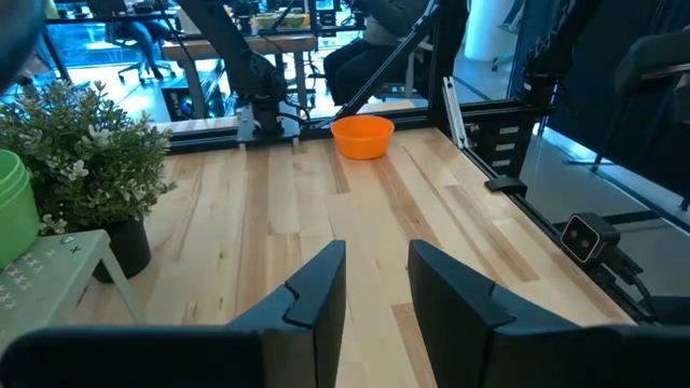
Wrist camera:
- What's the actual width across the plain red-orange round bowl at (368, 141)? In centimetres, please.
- roughly 10.3 cm
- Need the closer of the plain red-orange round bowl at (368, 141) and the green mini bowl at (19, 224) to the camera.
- the green mini bowl
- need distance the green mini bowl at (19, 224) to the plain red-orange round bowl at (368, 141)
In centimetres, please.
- roughly 48.2 cm
